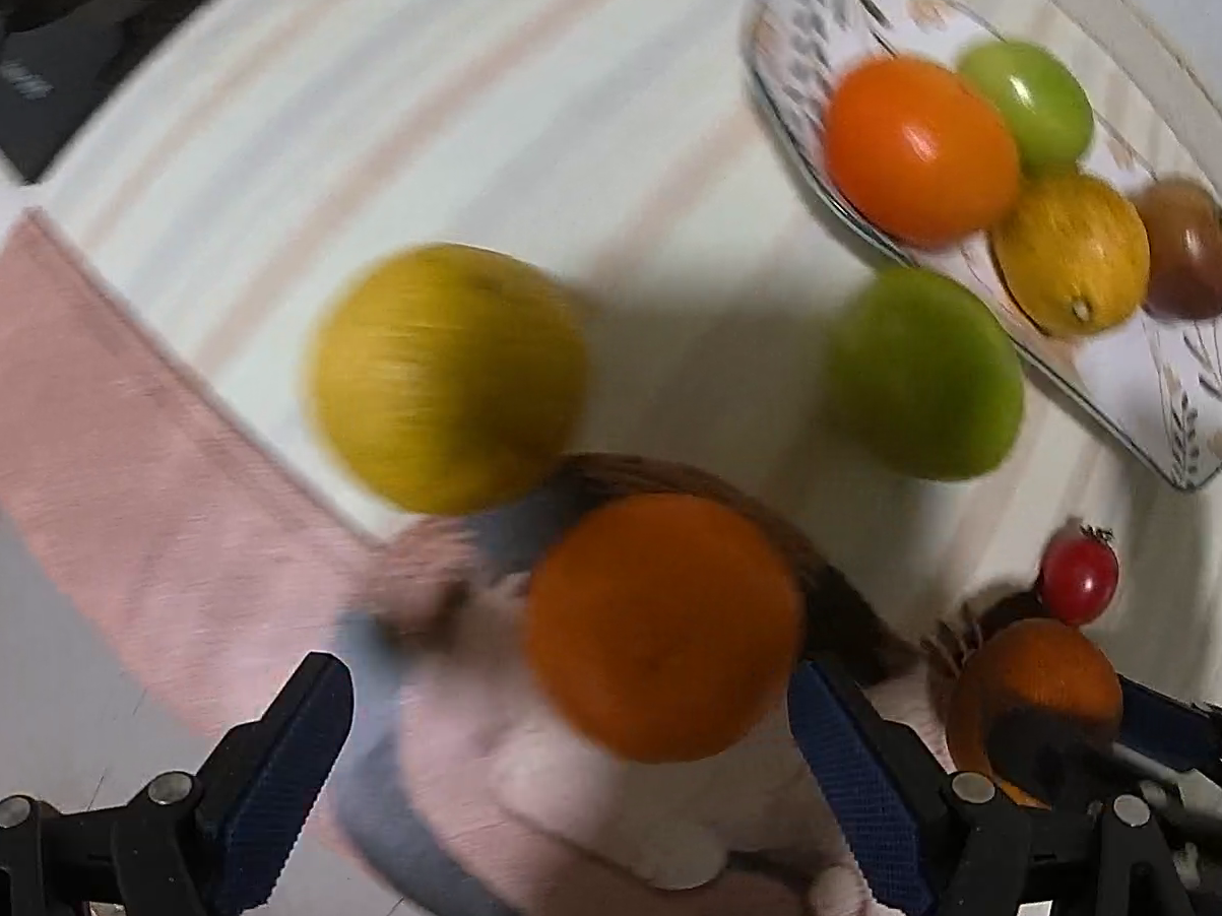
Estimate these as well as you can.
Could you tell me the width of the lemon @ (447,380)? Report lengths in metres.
About 0.055 metres
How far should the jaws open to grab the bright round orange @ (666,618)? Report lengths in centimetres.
About 5.8 centimetres
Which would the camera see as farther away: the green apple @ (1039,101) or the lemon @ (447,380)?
The green apple
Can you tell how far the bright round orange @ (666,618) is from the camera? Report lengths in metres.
About 0.119 metres
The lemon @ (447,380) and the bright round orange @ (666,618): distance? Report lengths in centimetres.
About 6.1 centimetres
